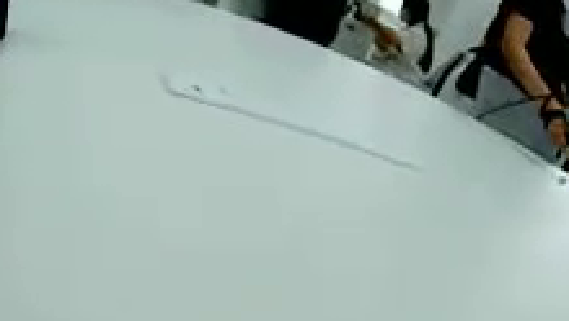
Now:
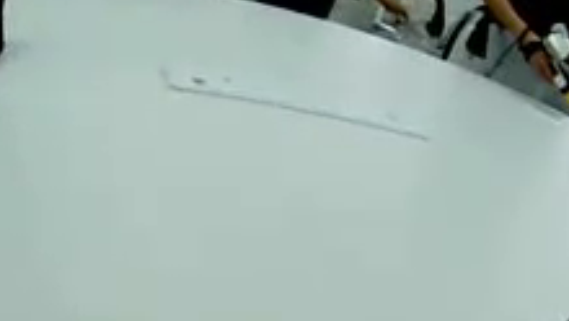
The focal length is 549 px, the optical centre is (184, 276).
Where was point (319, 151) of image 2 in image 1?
[313, 170]
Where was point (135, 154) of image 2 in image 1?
[133, 152]
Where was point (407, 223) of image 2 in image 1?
[396, 249]
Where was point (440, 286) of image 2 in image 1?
[427, 311]
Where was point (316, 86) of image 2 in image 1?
[311, 108]
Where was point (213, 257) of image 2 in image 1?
[207, 261]
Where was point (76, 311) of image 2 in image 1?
[67, 300]
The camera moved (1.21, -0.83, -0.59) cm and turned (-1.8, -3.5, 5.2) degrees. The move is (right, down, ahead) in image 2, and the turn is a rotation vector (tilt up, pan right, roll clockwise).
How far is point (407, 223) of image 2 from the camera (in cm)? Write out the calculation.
Match in image 1: (396, 249)
Lens distortion: too large to triangulate
Estimated depth ~ 36.8 cm
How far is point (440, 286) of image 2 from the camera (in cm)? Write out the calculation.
Match in image 1: (427, 311)
Lens distortion: too large to triangulate
Estimated depth ~ 31.2 cm
